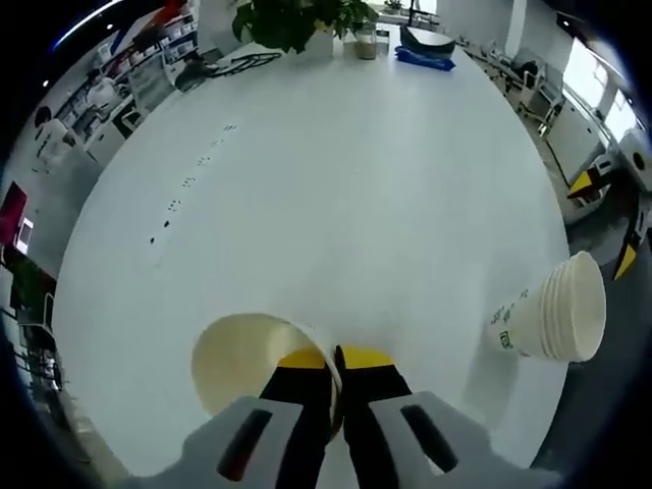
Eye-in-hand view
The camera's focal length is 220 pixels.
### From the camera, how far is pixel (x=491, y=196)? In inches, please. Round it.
About 9 in from the camera.

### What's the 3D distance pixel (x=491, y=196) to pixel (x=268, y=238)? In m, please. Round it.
About 0.28 m.

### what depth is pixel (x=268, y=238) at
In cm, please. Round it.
The depth is 21 cm.

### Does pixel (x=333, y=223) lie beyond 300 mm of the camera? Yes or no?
no

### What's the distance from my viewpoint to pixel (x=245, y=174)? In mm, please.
257 mm, roughly.

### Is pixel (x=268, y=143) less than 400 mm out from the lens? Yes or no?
yes

